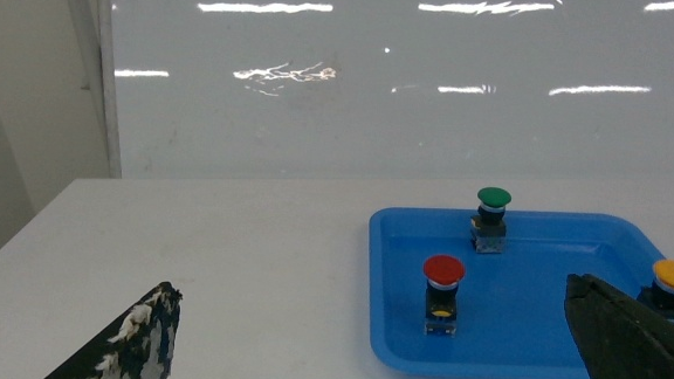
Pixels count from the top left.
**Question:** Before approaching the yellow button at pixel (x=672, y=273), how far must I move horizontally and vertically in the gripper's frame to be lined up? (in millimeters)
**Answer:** right: 291 mm, down: 211 mm

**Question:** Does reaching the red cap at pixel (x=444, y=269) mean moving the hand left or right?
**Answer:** right

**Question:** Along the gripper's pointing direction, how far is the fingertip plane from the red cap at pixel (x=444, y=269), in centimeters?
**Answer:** 25.3 cm

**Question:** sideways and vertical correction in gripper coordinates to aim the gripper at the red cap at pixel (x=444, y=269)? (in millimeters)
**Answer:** right: 87 mm, down: 209 mm

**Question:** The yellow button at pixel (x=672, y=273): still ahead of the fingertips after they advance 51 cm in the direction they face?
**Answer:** nope

